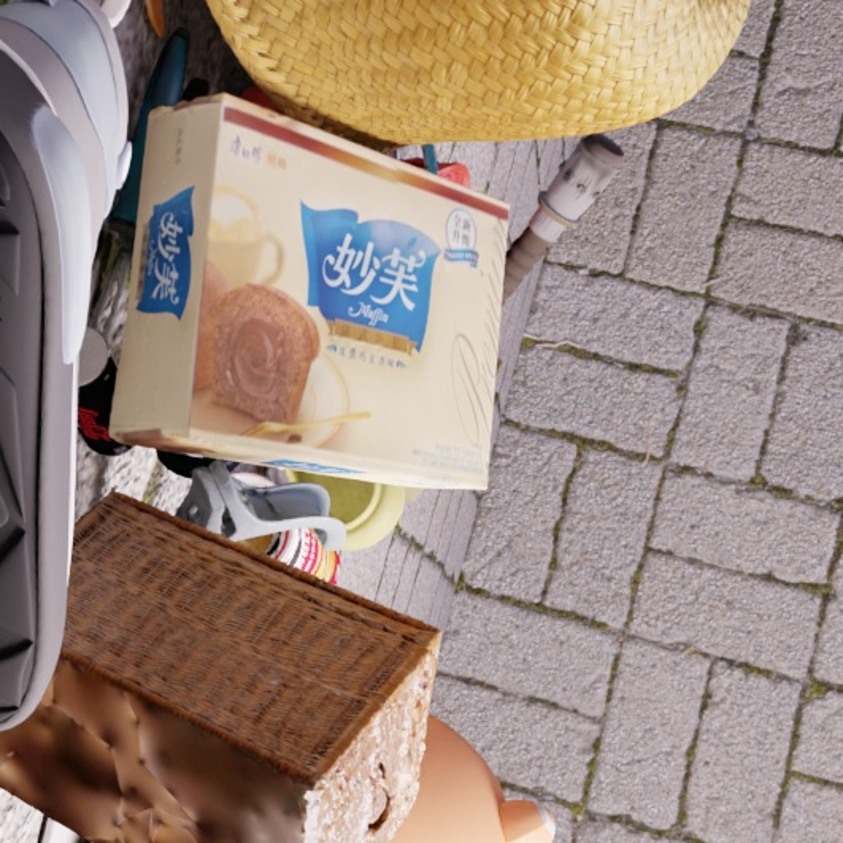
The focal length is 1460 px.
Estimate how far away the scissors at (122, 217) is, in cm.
69.2
